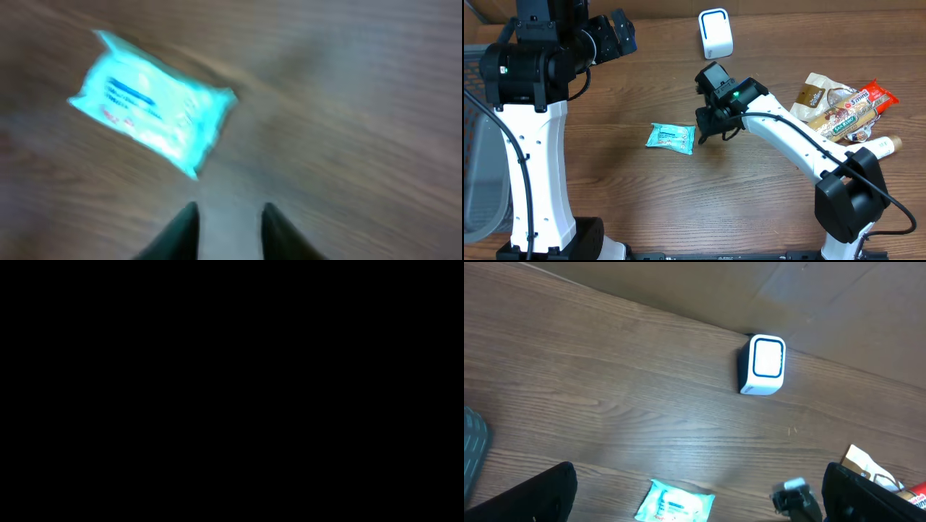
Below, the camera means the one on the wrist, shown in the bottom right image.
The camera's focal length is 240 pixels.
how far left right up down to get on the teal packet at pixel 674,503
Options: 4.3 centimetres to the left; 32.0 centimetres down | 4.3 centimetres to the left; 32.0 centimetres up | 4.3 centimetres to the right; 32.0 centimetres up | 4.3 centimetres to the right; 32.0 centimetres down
4.3 centimetres to the left; 32.0 centimetres down
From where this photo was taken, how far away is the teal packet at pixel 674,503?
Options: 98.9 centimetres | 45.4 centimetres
45.4 centimetres
